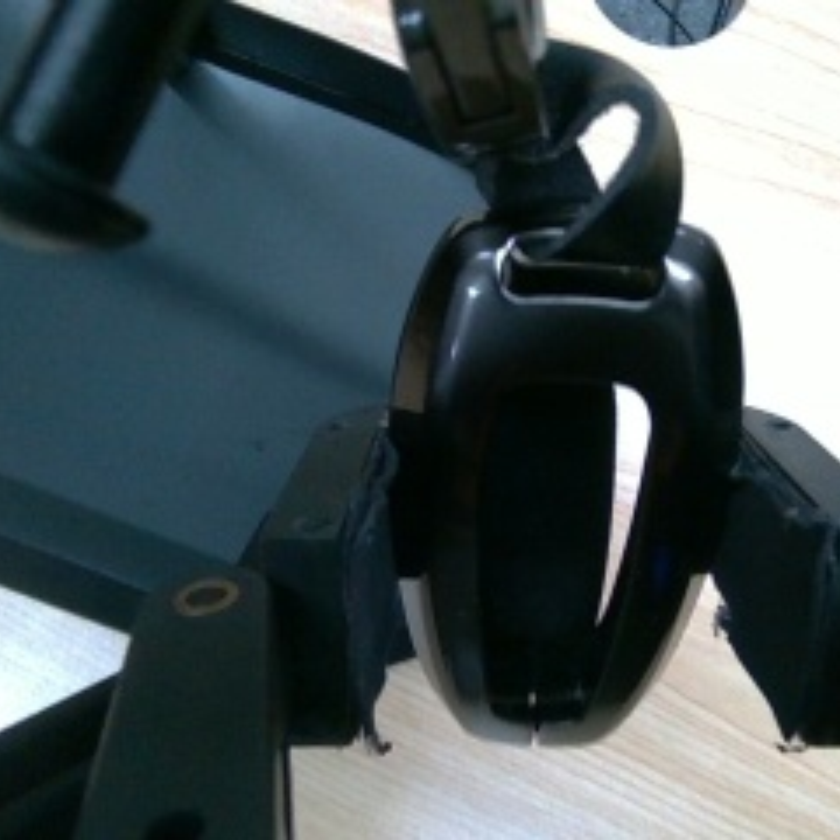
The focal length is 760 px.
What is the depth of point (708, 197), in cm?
21.9
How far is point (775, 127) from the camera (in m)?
0.219
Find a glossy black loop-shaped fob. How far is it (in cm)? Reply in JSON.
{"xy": [530, 334], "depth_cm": 8.3}
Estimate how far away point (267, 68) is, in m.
0.213
